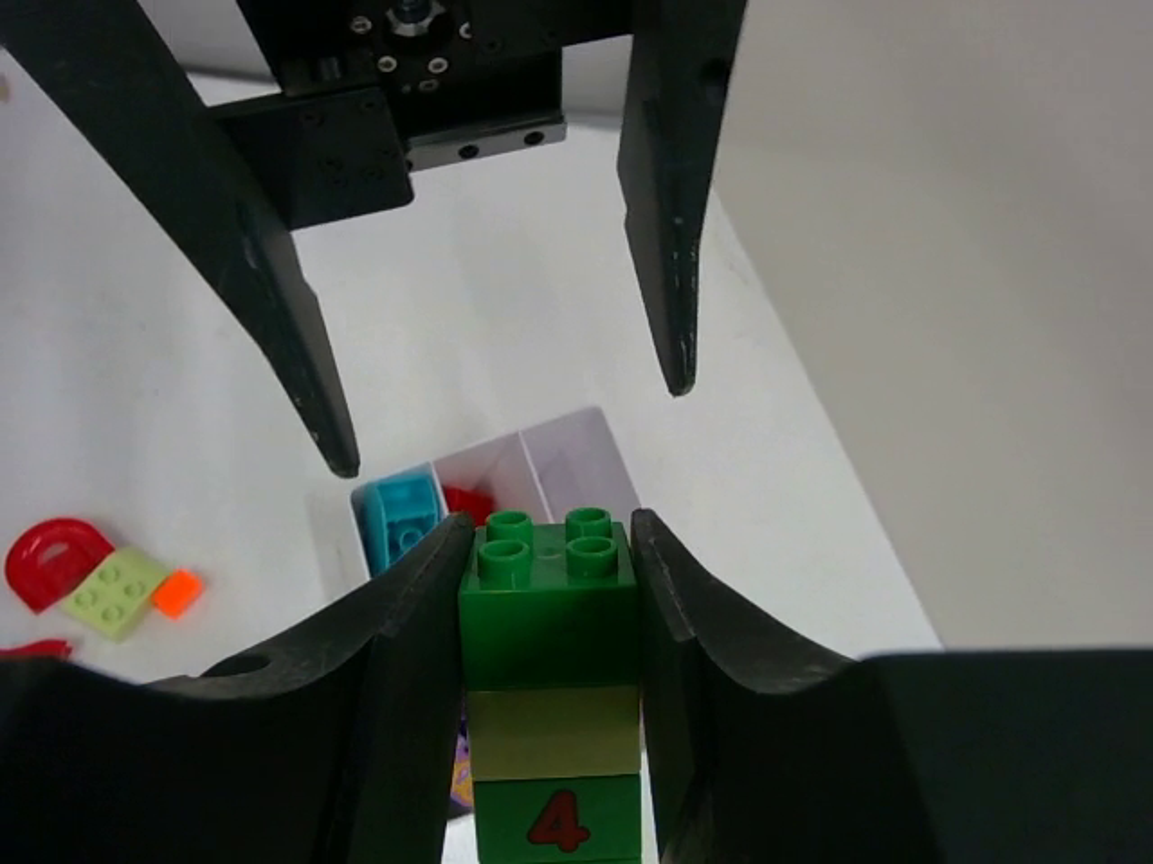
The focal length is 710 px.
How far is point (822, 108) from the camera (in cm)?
67.6
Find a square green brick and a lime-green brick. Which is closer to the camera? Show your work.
Square green brick: pixel (579, 818), depth ≈ 13.5 cm
Lime-green brick: pixel (110, 602), depth ≈ 38.6 cm
Depths: 13.5 < 38.6
Closer to the camera: square green brick
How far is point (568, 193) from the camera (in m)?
0.73
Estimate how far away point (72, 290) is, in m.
0.48
